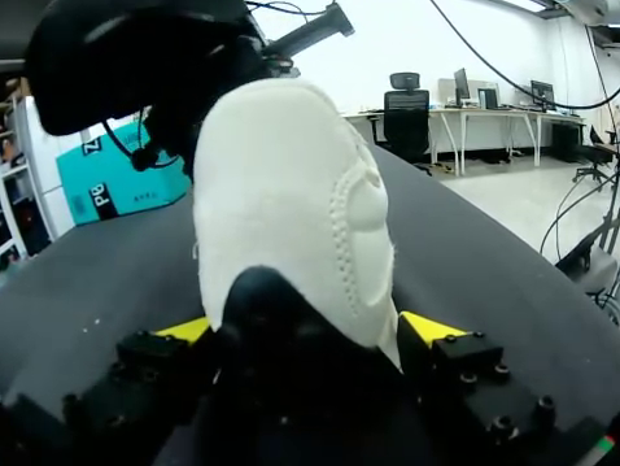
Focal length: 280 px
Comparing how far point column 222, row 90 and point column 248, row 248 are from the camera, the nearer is point column 248, row 248.
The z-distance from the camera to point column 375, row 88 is 293.0 cm.
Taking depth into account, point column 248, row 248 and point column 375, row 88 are 344.7 cm apart.
